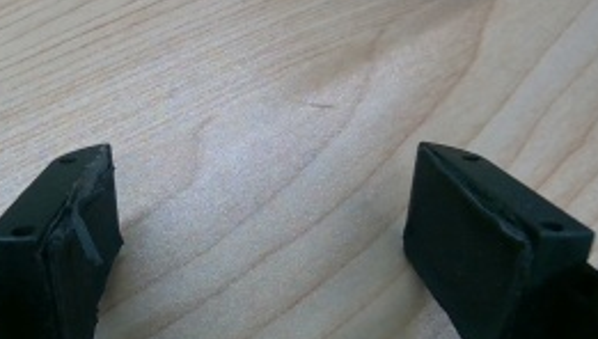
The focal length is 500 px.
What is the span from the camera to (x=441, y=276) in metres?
0.089

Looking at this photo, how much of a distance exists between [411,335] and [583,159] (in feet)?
0.206

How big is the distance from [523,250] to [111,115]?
0.092m

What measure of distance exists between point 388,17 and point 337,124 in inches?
1.56

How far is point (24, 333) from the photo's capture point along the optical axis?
0.064m

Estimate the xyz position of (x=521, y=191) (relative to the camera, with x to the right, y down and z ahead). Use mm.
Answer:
(34, 4, 82)

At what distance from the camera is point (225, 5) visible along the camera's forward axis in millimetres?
139

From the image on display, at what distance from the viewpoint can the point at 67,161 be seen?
0.085 meters

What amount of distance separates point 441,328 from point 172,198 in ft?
0.205

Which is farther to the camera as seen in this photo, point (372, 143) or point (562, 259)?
point (372, 143)

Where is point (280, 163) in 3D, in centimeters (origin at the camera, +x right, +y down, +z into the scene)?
(-0.5, -0.1, 11.7)

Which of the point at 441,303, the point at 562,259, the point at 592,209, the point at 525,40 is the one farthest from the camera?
the point at 525,40

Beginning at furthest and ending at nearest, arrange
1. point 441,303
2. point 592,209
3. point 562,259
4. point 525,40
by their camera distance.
point 525,40
point 592,209
point 441,303
point 562,259

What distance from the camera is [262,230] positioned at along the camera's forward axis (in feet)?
0.355

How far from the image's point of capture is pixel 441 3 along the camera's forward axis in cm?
14.9

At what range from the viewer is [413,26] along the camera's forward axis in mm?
143

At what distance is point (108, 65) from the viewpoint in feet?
0.408

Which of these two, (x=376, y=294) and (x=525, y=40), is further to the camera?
(x=525, y=40)

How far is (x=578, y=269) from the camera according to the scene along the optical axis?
72 millimetres

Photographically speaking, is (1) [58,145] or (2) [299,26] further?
(2) [299,26]

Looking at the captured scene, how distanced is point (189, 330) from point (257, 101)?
5.8cm

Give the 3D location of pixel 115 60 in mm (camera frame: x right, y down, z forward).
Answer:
(-48, -28, 125)

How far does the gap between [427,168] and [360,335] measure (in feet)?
0.117
